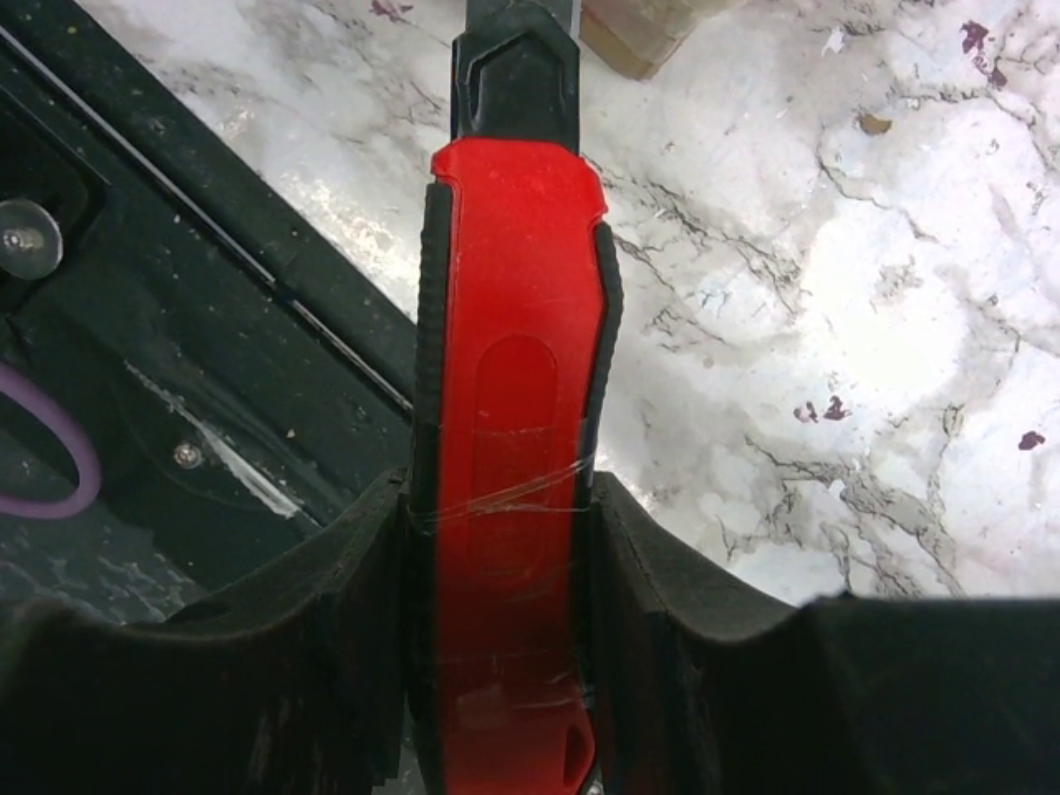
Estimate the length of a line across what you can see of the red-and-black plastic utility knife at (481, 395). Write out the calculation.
Actual size ≈ 3.1 cm
Endpoints: (416, 392), (602, 402)
Size in pixels = √((602 − 416)² + (402 − 392)²) = 186 px
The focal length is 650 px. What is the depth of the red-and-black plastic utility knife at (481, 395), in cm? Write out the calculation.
Distance = focal length × actual size / size in pixels = 650 × 3.1 / 186 = 10.8 cm
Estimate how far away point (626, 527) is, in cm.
10.4
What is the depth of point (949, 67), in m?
0.22
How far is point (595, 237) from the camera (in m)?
0.11
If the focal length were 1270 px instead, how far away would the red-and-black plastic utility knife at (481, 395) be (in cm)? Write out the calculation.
Distance = focal length × actual size / size in pixels = 1270 × 3.1 / 186 = 21.2 cm
